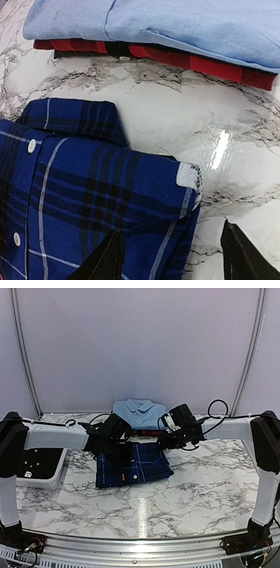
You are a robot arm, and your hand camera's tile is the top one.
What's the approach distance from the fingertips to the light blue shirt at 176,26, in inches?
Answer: Roughly 2.2 inches ahead of the tips.
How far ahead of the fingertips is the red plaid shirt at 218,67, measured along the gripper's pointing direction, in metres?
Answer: Approx. 0.080 metres.
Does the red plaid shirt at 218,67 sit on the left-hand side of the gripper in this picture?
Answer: No
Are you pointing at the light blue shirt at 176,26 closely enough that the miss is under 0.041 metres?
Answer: No
